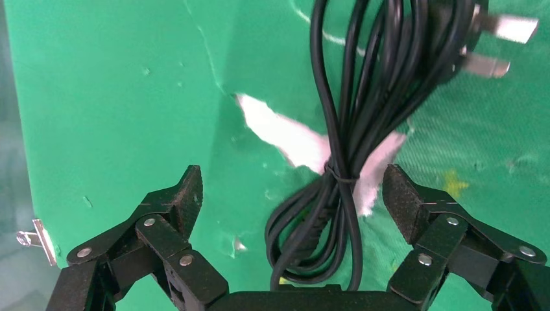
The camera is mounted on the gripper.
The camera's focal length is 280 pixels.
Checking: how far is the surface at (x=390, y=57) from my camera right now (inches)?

Roughly 5.1 in from the viewpoint.

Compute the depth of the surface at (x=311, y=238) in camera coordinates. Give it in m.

Roughly 0.178 m.

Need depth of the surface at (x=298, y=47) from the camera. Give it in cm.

Depth: 16.3 cm.

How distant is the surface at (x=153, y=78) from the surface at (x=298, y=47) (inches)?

Around 4.6 in, point to point.

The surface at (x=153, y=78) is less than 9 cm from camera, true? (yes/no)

no

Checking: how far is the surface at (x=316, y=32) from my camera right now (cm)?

It's 14.3 cm away.

